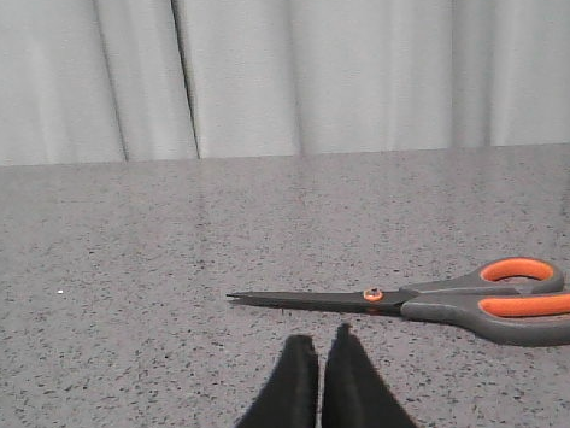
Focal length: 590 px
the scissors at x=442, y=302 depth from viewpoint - 12 in
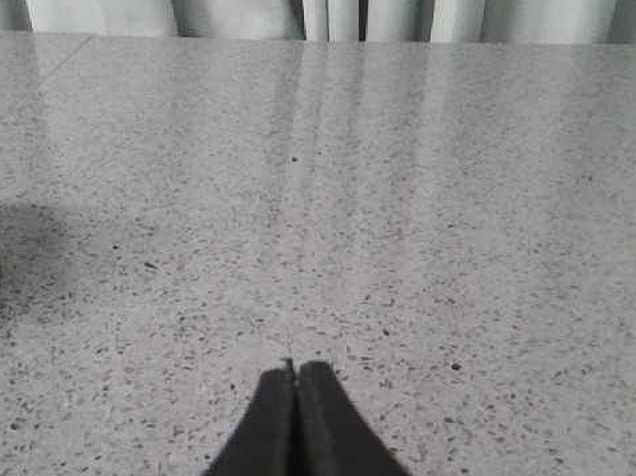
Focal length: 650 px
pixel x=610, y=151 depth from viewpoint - 15 in
